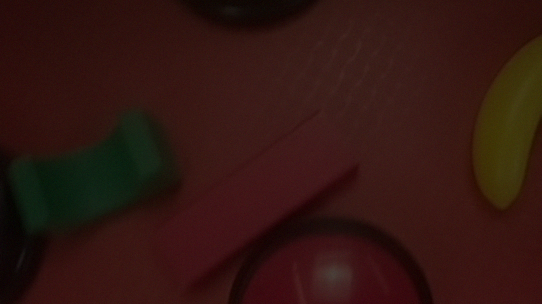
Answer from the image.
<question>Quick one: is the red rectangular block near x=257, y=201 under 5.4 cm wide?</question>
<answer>yes</answer>
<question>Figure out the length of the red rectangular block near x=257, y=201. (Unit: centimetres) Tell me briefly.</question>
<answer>I make the red rectangular block near x=257, y=201 about 9.6 cm.</answer>
